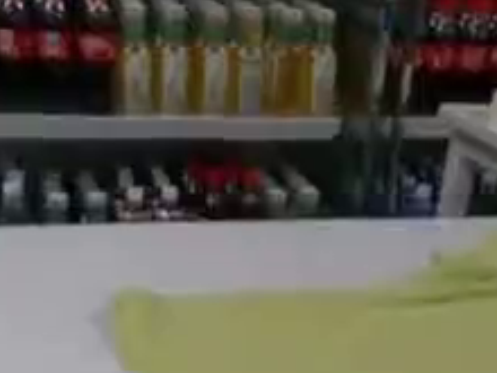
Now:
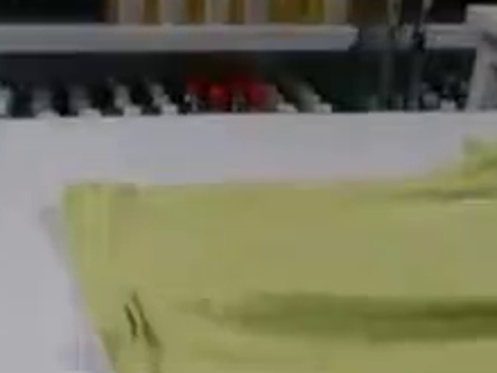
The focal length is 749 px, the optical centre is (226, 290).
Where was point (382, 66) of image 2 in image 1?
[364, 153]
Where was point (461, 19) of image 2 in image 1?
[434, 112]
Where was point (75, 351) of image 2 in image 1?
out of view
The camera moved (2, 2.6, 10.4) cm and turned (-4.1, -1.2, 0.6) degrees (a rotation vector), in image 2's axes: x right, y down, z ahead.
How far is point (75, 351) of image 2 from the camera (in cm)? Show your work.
Match in image 1: out of view, so can't triangulate
Depth ≈ 30.8 cm
